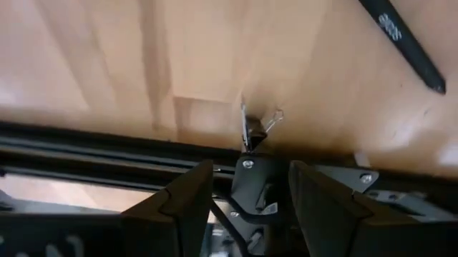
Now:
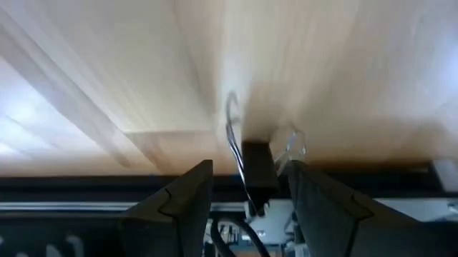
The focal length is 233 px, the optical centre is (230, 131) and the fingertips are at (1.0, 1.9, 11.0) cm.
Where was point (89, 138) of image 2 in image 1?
[147, 98]
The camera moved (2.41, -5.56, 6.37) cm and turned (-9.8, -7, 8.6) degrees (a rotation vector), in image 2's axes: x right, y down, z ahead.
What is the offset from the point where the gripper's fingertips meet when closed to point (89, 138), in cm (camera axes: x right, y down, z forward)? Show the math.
Same point in image 1: (147, 98)
Lens distortion: small
Corrected for the turn = (147, 98) rotated by (9.8, 7, -8.6) degrees = (169, 69)
Disparity in x = 169 - 89 = 80 px
Pixels from centre = 169 - 230 = -61 px
Depth = (focal length * move right - pixels from centre * move ahead) / disparity = (233 * 2.41 - (-61) * 6.37) / 80 = (561.53 - (-388.57)) / 80 = 950.1 / 80 = 11.9 cm
Right of the camera = (x - centre x) * depth / focal length = (89 - 230) * 11.9 / 233 = -7.2 cm
Down from the camera = (y - centre y) * depth / focal length = (138 - 131) * 11.9 / 233 = 0.4 cm
From the fingertips = (right, down, depth) - fingertips = (-7.2, 0.4, 11.9) - (1.0, 1.9, 11.0) = (-8.2, -1.5, 0.9) cm
Is that point where the fingertips would close? no
